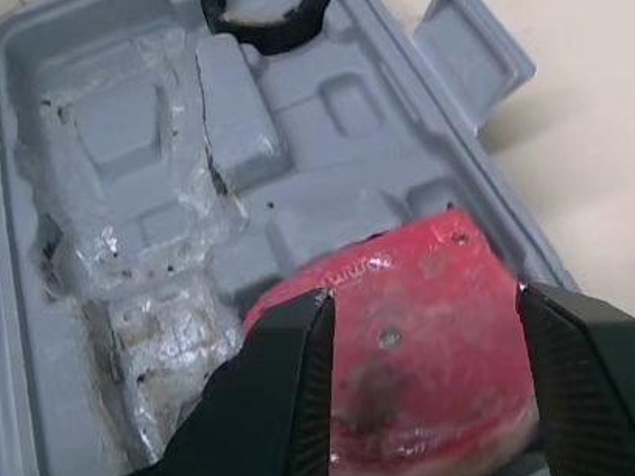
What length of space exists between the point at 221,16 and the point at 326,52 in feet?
0.118

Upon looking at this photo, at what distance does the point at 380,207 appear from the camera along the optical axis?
160mm

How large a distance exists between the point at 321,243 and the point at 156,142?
0.259ft

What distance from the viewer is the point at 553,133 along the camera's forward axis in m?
0.186

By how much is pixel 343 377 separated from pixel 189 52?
149mm

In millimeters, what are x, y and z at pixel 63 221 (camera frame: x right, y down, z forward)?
(-75, -5, 188)

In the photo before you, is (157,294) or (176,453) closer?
(176,453)

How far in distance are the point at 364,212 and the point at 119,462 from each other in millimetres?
83

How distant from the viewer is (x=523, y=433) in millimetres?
110

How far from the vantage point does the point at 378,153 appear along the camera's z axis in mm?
182

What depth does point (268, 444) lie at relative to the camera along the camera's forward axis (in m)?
0.061

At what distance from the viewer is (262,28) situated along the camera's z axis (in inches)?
7.78

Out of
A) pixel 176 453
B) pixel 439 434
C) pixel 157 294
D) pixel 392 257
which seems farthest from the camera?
pixel 157 294

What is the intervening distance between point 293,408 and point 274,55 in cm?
16.1

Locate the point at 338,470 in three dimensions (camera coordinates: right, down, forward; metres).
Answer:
(0.004, 0.042, 0.110)

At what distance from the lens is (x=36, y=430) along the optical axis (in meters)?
0.143

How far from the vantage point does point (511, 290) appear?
0.411ft

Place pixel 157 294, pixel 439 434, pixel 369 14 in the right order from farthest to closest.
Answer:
pixel 369 14 > pixel 157 294 > pixel 439 434

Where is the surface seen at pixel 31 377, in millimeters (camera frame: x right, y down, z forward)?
(-69, 34, 152)

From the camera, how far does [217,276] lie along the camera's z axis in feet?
0.534

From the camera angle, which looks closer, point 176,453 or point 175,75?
point 176,453

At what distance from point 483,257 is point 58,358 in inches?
4.19

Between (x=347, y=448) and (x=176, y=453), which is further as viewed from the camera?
(x=347, y=448)
